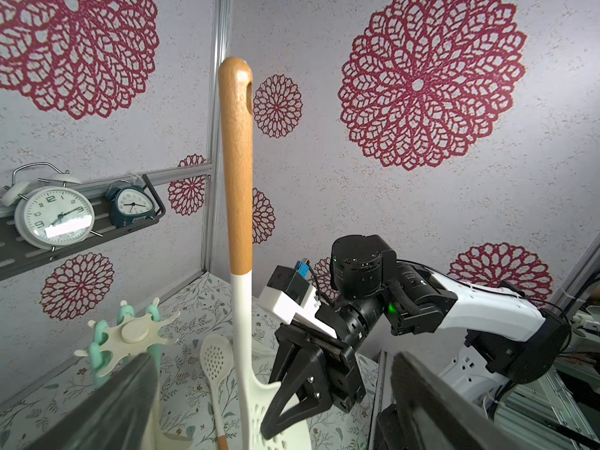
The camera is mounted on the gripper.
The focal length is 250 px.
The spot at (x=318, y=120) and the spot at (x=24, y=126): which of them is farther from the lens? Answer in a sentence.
When the spot at (x=318, y=120) and the spot at (x=24, y=126) are compared by camera distance, the farther is the spot at (x=318, y=120).
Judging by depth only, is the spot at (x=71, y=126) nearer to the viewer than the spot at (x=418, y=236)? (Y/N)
Y
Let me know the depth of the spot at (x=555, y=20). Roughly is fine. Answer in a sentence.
Measured from the camera, the spot at (x=555, y=20) is 53 centimetres away.
